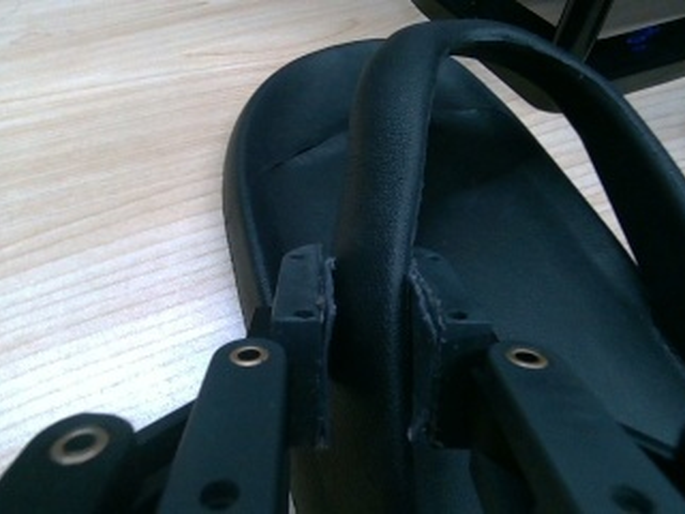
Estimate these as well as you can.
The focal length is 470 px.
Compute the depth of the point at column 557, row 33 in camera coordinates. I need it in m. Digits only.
0.199
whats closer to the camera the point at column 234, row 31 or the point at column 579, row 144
point at column 579, row 144
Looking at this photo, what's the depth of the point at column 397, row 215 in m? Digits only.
0.094
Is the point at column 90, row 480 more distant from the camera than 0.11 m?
No
